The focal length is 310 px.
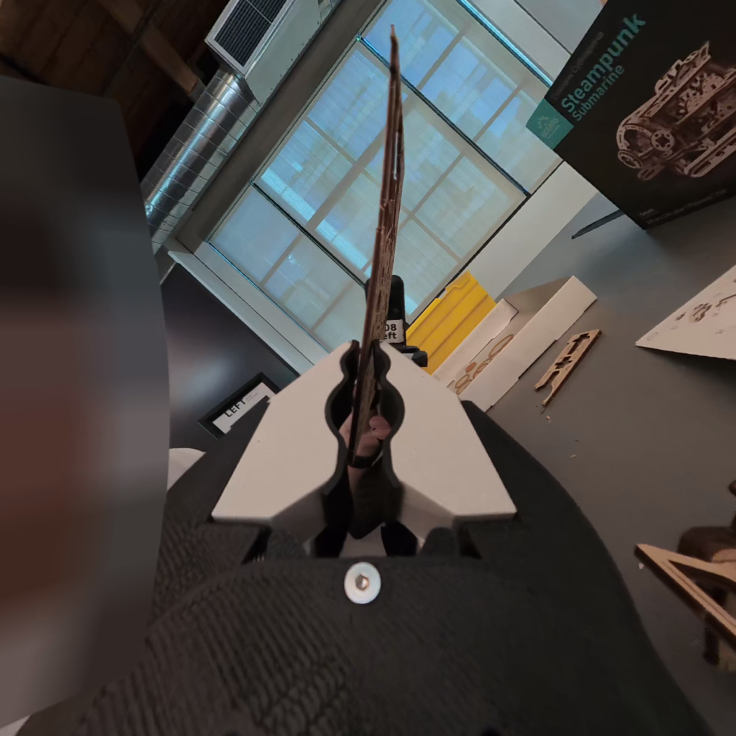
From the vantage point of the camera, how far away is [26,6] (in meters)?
1.660

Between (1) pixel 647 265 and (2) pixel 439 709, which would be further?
(1) pixel 647 265

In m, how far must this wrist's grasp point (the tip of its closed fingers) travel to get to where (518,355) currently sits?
0.224

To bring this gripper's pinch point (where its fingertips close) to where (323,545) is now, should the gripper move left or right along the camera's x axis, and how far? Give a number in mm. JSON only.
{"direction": "left", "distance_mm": 49}

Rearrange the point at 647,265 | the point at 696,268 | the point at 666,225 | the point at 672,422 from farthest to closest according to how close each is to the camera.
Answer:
1. the point at 666,225
2. the point at 647,265
3. the point at 696,268
4. the point at 672,422

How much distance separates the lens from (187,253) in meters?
2.972

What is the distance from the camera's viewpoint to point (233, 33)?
1.935 metres

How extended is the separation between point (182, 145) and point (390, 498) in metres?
2.936

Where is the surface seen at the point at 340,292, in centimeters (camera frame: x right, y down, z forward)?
(-26.8, -74.0, 302.0)

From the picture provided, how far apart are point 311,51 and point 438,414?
3.754 meters

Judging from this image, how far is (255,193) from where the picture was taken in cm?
296.5

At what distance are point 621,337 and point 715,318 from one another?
2.70 inches

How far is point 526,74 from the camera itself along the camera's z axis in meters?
2.604

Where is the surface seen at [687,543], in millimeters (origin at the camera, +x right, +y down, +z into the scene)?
(69, 38, 67)

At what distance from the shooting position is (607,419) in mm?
186

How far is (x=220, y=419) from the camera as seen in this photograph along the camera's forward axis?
86.3 cm

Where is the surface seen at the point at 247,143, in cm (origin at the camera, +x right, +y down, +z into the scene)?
(-110.0, -204.1, 280.9)

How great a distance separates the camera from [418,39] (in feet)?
8.705

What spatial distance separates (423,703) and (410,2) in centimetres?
408.2

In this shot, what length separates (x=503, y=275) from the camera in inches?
108.24

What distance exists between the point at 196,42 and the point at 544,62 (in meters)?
2.757

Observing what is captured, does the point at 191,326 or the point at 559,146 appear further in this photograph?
the point at 191,326

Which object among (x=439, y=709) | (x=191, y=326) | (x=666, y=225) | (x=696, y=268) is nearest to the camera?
(x=439, y=709)

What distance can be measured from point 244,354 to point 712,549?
1624 mm

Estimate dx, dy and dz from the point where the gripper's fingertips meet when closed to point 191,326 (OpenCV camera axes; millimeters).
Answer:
(-884, -195, 1393)

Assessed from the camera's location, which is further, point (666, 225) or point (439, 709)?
point (666, 225)

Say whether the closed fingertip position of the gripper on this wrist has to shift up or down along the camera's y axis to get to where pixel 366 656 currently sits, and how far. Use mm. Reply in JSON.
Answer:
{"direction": "down", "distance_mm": 53}
